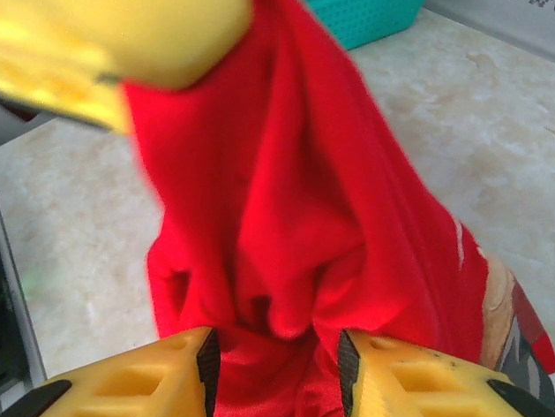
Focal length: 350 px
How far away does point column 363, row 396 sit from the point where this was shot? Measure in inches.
Somewhere near 2.7in.

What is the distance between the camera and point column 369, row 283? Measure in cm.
Estimated at 8.1cm.

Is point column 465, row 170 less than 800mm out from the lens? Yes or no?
yes

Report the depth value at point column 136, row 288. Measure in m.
0.362m or so.

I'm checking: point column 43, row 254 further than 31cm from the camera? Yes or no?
yes

